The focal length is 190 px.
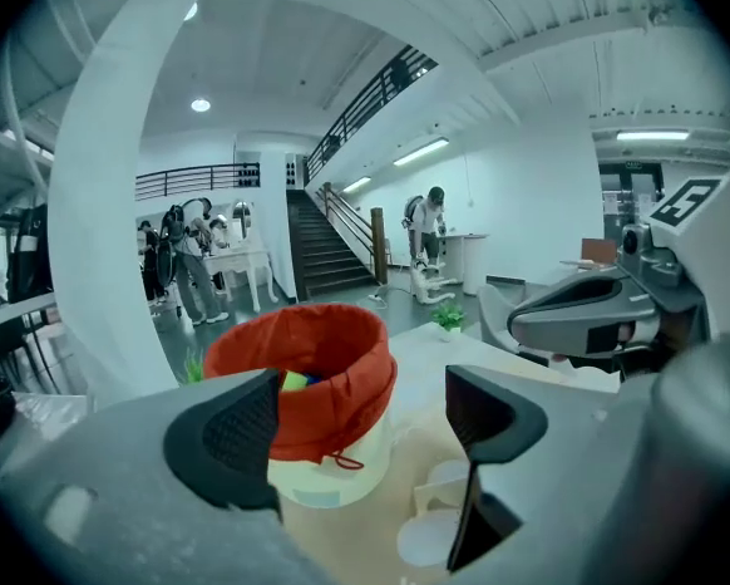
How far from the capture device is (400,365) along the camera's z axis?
0.409 metres

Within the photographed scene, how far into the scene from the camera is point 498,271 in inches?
104.69

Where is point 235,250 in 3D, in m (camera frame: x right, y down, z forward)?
(-1.706, -0.530, 2.147)

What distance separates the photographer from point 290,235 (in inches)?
88.35

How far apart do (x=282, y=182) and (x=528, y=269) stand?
366.4 cm

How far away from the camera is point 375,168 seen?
392.8cm

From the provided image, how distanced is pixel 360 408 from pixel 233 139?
7783mm

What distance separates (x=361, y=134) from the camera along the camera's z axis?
2765 millimetres

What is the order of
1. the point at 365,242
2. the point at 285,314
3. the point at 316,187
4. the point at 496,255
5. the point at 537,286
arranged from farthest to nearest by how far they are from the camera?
the point at 316,187 → the point at 365,242 → the point at 496,255 → the point at 537,286 → the point at 285,314

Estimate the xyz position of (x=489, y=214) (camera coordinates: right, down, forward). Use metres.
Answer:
(1.983, -1.209, 2.528)

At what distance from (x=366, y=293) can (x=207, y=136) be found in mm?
6817

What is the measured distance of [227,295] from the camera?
271.1 cm

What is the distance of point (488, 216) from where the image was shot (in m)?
2.552

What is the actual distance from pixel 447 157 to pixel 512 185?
4.271ft

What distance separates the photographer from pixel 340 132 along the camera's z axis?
3595 mm

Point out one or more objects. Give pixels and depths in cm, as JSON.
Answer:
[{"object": "yellow-green block", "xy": [292, 379], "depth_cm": 24.8}, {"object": "container", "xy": [309, 360], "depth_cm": 27.6}]

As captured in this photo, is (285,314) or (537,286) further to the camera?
(537,286)

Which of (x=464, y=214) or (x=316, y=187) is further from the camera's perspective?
(x=316, y=187)
